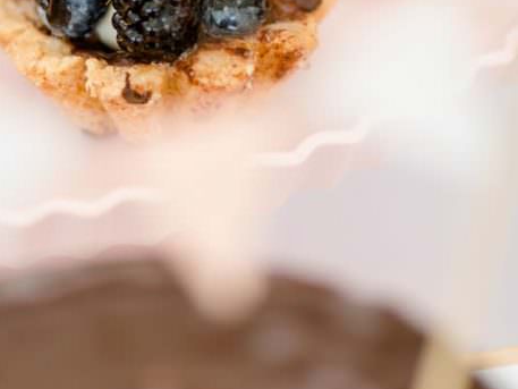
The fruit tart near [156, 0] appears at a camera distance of 307 mm.
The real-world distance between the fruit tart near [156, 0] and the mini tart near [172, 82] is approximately 19 mm.
